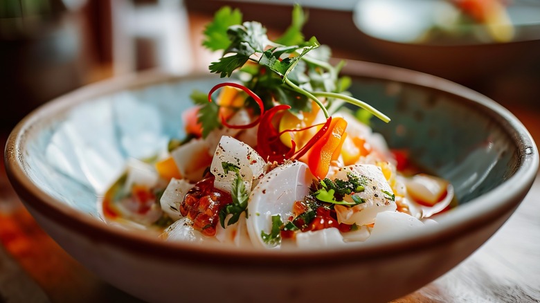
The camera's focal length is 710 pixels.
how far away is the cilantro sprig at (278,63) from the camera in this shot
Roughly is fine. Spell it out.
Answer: Two hundred forty-three millimetres
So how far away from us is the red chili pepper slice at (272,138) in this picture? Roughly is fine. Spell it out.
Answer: Two hundred fifty-eight millimetres
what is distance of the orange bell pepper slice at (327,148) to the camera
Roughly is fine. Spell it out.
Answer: Two hundred forty-four millimetres
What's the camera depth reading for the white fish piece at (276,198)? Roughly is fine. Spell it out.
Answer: Two hundred thirty millimetres
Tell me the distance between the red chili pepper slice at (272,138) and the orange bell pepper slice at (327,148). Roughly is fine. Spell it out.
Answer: Twenty-three millimetres
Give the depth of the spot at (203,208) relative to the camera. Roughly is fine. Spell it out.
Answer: Two hundred thirty-four millimetres
